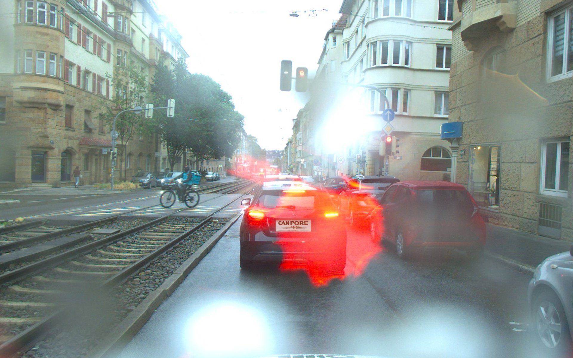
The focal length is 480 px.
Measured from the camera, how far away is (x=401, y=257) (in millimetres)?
9169

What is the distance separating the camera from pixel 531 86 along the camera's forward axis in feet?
43.5

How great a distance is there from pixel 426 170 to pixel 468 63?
17.5 m

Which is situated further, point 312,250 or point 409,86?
point 409,86

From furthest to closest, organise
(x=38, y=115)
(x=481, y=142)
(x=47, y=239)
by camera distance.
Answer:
(x=38, y=115), (x=481, y=142), (x=47, y=239)

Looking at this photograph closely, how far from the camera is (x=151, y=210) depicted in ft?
61.4

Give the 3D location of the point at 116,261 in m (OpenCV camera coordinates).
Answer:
(-3.28, 1.54, 9.04)

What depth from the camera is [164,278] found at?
7128mm

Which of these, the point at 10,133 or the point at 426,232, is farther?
the point at 10,133

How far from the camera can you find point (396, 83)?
33863mm

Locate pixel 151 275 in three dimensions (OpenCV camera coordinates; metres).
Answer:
(-2.17, 1.48, 7.51)

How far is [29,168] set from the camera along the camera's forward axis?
3393cm

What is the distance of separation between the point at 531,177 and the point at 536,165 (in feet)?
1.28

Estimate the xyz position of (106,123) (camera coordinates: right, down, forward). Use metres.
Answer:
(-17.37, -4.73, 45.24)

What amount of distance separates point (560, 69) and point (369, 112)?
22.5m

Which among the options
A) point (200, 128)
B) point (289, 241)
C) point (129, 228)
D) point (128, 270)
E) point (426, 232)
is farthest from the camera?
point (200, 128)

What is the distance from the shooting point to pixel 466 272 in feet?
26.9

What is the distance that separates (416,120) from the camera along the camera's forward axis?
34.5 m

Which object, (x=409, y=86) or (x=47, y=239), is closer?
(x=47, y=239)

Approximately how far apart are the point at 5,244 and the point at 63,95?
27229mm

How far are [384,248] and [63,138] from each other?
106 ft

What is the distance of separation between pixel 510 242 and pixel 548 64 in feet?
16.3

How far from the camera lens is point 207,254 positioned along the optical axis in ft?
30.6
